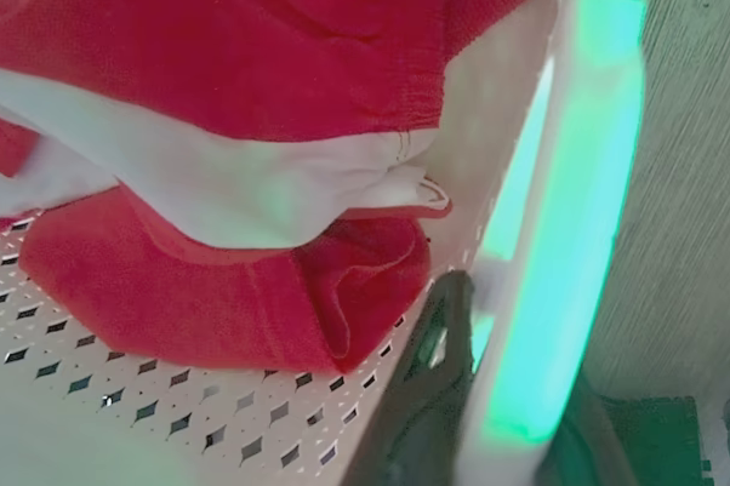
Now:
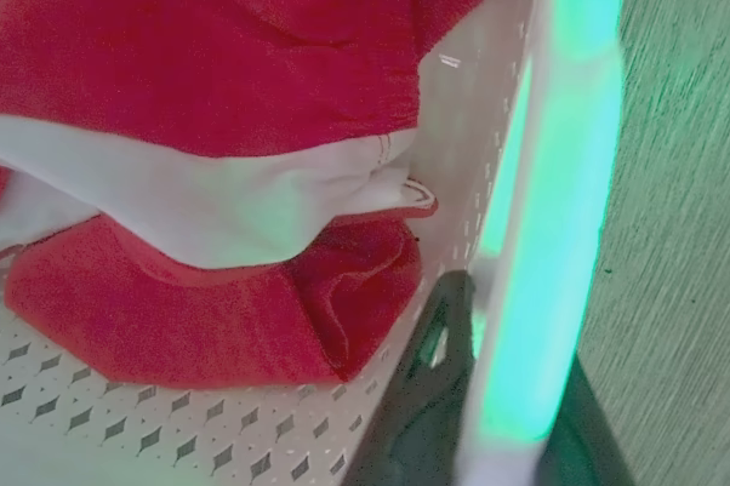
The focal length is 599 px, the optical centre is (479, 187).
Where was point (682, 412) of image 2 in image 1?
out of view
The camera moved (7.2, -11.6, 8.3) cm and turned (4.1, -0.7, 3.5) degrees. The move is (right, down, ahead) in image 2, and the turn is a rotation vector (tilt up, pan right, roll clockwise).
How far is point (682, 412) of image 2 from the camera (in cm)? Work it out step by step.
Match in image 1: out of view, so can't triangulate
Depth by eye ≈ 26.1 cm
